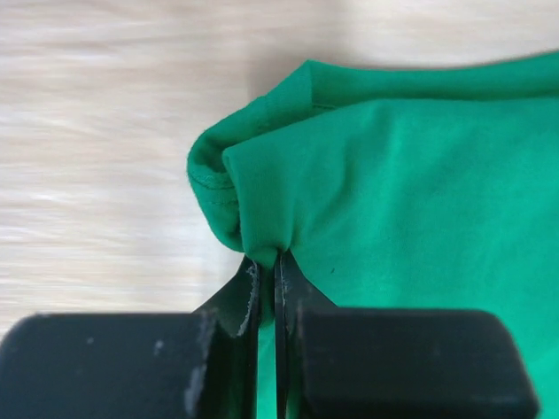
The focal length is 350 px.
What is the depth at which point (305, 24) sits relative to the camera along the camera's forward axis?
5.50 inches

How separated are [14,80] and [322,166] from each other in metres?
0.148

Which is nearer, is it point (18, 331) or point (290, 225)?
point (18, 331)

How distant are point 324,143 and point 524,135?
3.57 inches

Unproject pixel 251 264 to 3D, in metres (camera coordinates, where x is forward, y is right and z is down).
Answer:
(0.125, -0.010, 0.020)

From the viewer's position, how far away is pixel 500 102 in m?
0.151

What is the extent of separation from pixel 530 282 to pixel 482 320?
18.9cm

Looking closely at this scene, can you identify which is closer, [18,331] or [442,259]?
[18,331]

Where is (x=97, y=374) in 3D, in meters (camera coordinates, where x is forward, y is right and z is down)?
(0.030, -0.016, 0.014)

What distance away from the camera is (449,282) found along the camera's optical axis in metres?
0.185

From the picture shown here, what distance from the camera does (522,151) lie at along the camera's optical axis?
0.156 m

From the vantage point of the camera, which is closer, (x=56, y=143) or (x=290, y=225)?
(x=290, y=225)

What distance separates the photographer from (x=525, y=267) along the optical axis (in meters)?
0.180

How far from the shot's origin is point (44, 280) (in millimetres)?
204

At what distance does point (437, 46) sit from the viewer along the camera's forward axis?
138 millimetres

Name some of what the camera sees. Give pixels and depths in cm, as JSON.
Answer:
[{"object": "green cloth", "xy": [260, 237], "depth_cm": 14.1}, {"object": "green t-shirt", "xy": [411, 193], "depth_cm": 16.6}]

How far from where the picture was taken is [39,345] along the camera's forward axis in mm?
31

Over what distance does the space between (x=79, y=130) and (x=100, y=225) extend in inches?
1.98
